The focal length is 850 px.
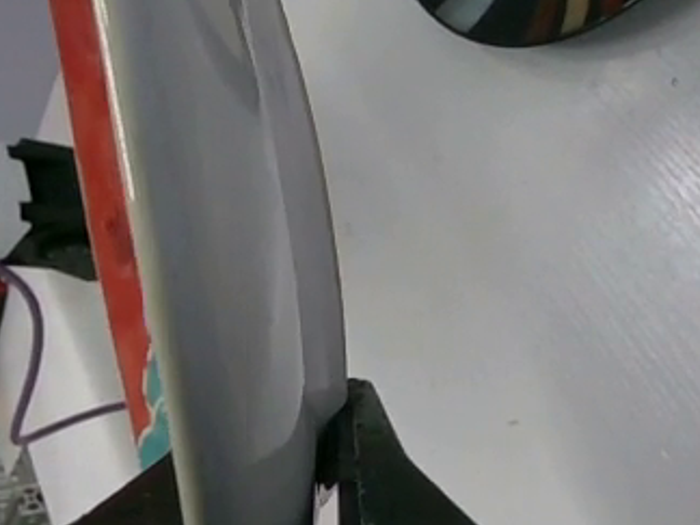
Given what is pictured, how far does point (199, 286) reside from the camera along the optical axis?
3.30 inches

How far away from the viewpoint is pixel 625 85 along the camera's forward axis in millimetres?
378

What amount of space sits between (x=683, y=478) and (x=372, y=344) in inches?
8.05

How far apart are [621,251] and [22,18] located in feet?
2.185

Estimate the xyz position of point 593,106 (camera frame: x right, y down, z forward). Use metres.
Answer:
(0.110, -0.071, 0.390)

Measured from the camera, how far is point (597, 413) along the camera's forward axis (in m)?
0.391

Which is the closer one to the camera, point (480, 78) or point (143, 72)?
point (143, 72)

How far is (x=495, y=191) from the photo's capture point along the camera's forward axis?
43.6cm

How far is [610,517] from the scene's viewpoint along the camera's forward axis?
38.6 centimetres

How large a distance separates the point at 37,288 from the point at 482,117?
67.8cm

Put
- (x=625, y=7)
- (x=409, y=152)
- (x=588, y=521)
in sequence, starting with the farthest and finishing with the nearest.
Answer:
(x=409, y=152)
(x=588, y=521)
(x=625, y=7)

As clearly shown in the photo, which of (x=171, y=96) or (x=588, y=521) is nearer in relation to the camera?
(x=171, y=96)

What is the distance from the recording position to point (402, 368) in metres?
0.491

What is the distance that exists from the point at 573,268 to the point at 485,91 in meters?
0.106

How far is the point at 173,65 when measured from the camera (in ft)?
0.267

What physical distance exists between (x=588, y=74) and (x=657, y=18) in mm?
39

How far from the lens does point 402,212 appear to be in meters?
0.489

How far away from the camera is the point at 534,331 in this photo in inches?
16.47

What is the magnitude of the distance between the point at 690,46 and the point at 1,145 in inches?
16.81

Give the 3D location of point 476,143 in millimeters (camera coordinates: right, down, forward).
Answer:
(65, -61, 445)

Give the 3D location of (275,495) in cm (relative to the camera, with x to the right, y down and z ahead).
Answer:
(-0.8, 2.6, 9.2)

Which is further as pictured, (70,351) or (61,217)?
(70,351)

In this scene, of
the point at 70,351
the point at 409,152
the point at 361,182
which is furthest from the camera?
the point at 70,351
